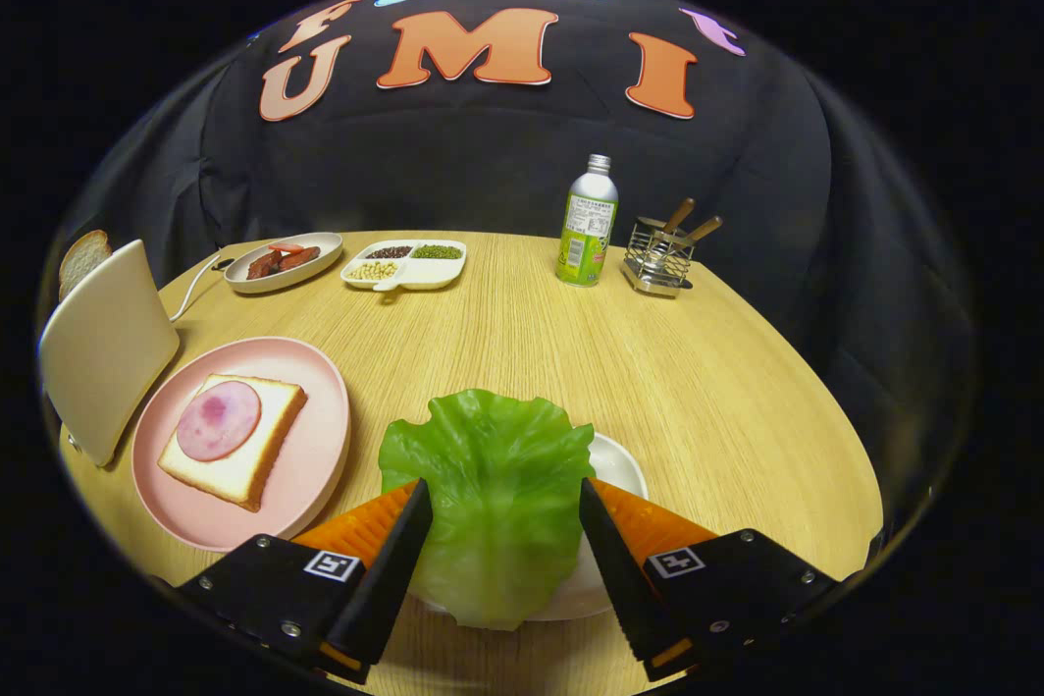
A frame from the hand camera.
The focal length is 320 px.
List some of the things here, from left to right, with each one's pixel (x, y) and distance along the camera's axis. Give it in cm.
pink plate: [306, 471], 15.4 cm
white plate: [330, 242], 45.5 cm
white divided dish: [412, 274], 37.7 cm
green bottle: [592, 203], 33.2 cm
metal wire basket: [656, 262], 38.7 cm

